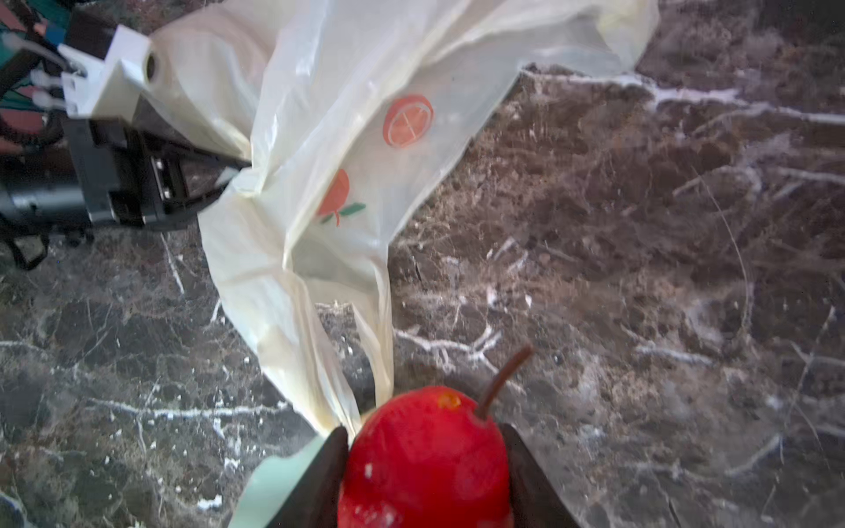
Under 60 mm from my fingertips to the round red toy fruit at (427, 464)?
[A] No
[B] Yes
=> [B]
